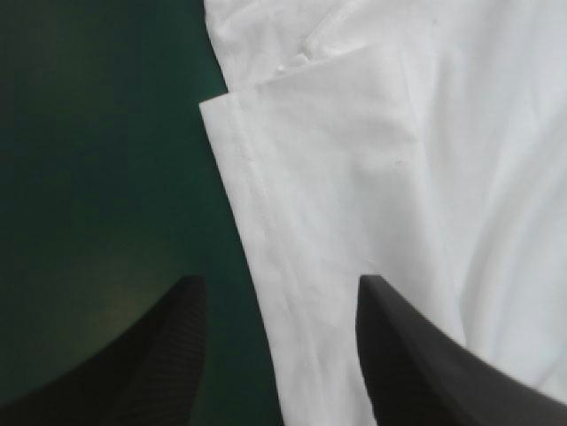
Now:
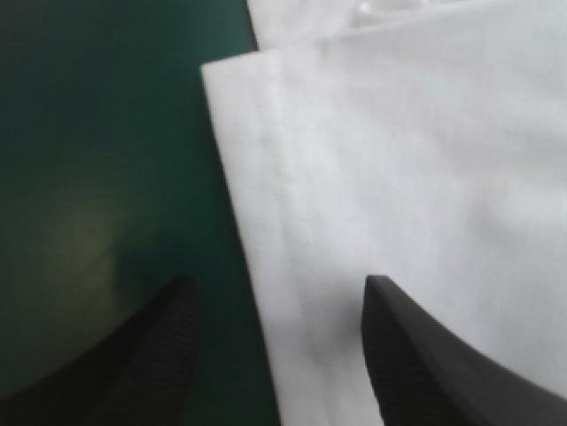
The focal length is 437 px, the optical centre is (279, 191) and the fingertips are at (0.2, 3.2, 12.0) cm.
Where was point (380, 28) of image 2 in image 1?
[285, 76]
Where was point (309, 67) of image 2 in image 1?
[254, 100]
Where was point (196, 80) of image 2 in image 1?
[195, 112]
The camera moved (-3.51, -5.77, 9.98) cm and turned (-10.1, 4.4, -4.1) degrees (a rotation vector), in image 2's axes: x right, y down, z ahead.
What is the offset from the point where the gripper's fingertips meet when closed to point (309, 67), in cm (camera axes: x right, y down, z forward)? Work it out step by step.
Match in image 1: (254, 100)
Lens distortion: small
Without the rotation = (254, 100) rotated by (10.1, -4.4, 4.1) degrees = (228, 12)
Disparity in x = 228 - 309 = -81 px
Pixels from centre = 228 - 279 = -51 px
Depth = (focal length * move right - pixels from centre * move ahead) / disparity = (437 * (-3.51) - (-51) * 9.98) / (-81) = (-1533.87 - (-508.98)) / (-81) = -1024.89 / (-81) = 12.7 cm
Right of the camera = (x - centre x) * depth / focal length = (309 - 279) * 12.7 / 437 = 0.9 cm
Down from the camera = (y - centre y) * depth / focal length = (67 - 191) * 12.7 / 437 = -3.6 cm
Offset = (right, down, depth) - fingertips = (0.9, -3.6, 12.7) - (0.2, 3.2, 12.0) = (0.7, -6.8, 0.7) cm
Would closing now pinch that exact spot? no
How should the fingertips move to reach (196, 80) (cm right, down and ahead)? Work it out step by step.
Match in image 1: (195, 112)
Lens distortion: small
Without the rotation = (195, 112) rotated by (10.1, -4.4, 4.1) degrees = (163, 19)
Disparity in y = 19 - 80 = -61 px
Pixels from centre = 19 - 191 = -172 px
Depth = (focal length * move down - pixels from centre * move ahead) / disparity = (437 * (-5.77) - (-172) * 9.98) / (-61) = (-2521.49 - (-1716.56)) / (-61) = -804.93 / (-61) = 13.2 cm
Right of the camera = (x - centre x) * depth / focal length = (196 - 279) * 13.2 / 437 = -2.5 cm
Down from the camera = (y - centre y) * depth / focal length = (80 - 191) * 13.2 / 437 = -3.4 cm
Offset = (right, down, depth) - fingertips = (-2.5, -3.4, 13.2) - (0.2, 3.2, 12.0) = (-2.7, -6.6, 1.2) cm
Would closing now pinch that exact spot? no
